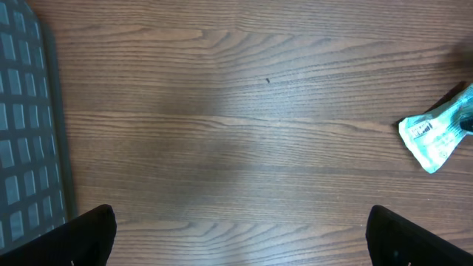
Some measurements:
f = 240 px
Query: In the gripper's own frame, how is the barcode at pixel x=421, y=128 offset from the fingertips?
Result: right by 26.5 centimetres, down by 7.2 centimetres, forward by 24.1 centimetres
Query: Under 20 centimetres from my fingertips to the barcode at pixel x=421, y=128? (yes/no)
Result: no
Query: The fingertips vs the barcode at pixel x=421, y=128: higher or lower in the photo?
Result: lower
